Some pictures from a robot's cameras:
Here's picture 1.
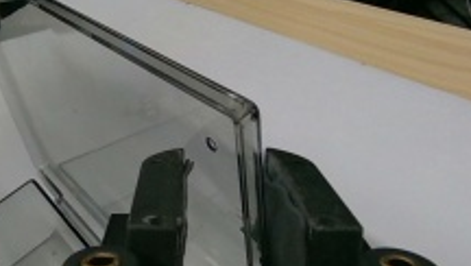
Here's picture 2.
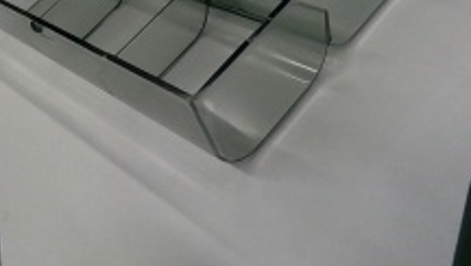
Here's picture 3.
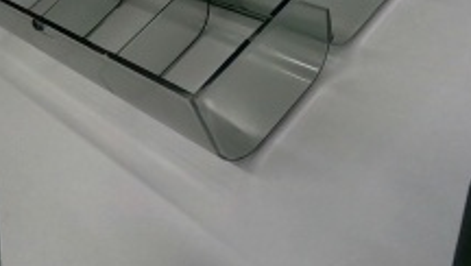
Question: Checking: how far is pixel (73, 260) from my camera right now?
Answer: Estimated at 16.3 cm.

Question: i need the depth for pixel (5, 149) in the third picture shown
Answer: Close to 20.6 cm.

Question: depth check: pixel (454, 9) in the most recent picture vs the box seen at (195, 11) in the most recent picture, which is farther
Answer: The box seen at (195, 11) in the most recent picture, by depth.

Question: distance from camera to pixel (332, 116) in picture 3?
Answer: Roughly 17.3 cm from the viewpoint.

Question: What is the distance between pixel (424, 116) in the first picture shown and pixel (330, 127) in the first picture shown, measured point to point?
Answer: I'd say 5.5 cm.

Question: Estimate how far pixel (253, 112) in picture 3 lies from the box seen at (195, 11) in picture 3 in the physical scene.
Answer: I get 8.3 cm.

